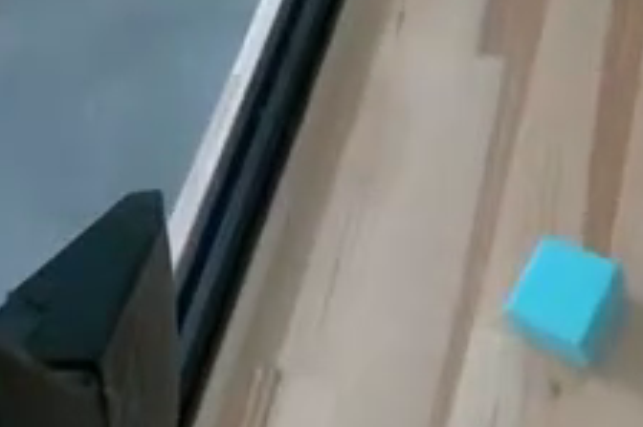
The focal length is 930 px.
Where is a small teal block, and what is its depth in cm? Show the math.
Pixel: (564, 310)
Endpoints: (521, 276), (618, 325)
Apparent size = √((618 - 521)² + (325 - 276)²) = 109 px
True size ≈ 3.7 cm
Depth = focal length × true size / apparent size = 930 × 3.7 / 109 = 31.6 cm
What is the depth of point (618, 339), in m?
0.317
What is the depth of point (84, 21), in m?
1.769
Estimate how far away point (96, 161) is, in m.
1.585
